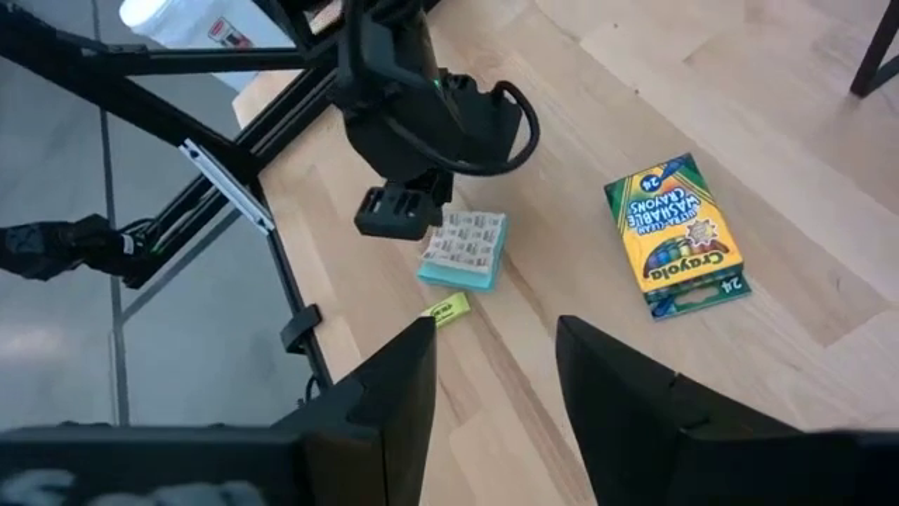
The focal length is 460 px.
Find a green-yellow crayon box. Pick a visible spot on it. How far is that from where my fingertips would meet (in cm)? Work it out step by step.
Where the fingertips would meet: pixel (495, 333), depth ≈ 10.9 cm
Green-yellow crayon box: pixel (684, 257), depth ≈ 33.5 cm
Forward = object depth - fingertip depth = 33.5 - 10.9 = 22.6 cm
Right of the fingertips ≈ 16.3 cm
Down from the fingertips ≈ -1.7 cm
Straight-line distance = √(forward² + right² + down²) = √(22.6² + 16.3² + (-1.7)²) = 27.9 cm
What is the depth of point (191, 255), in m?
2.11
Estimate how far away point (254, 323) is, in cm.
176.2
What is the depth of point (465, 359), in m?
0.42
